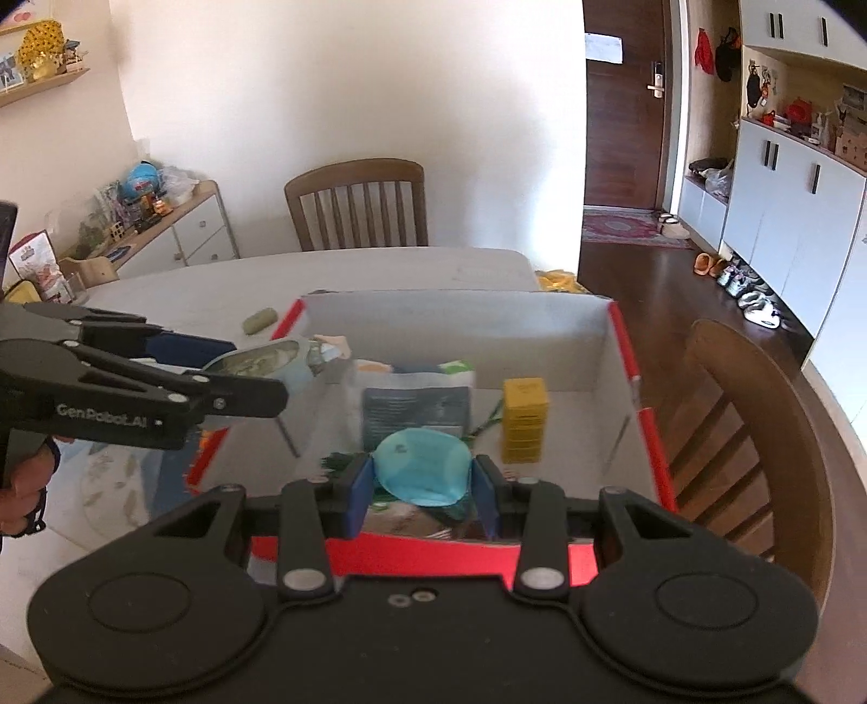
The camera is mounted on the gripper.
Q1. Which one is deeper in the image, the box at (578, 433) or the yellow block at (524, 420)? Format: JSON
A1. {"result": "box"}

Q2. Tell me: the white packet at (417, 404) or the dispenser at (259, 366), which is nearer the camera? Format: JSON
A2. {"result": "dispenser"}

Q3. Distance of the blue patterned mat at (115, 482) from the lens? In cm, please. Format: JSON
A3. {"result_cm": 34.5}

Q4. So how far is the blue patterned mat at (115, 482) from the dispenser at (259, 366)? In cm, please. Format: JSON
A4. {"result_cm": 33.1}

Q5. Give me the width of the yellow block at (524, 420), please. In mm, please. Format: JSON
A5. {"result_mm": 35}

